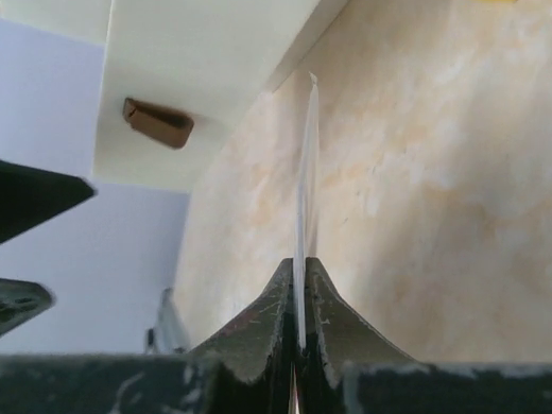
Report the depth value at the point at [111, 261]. 80.2 cm.
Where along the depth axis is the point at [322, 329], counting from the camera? 8.7 cm.
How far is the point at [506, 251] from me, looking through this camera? 16.6 cm.
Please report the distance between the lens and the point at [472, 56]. 19.9 cm.
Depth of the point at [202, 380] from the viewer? 3.3 cm.
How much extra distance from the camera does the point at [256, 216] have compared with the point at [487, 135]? 26.1 cm.
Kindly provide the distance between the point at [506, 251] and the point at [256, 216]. 29.8 cm.
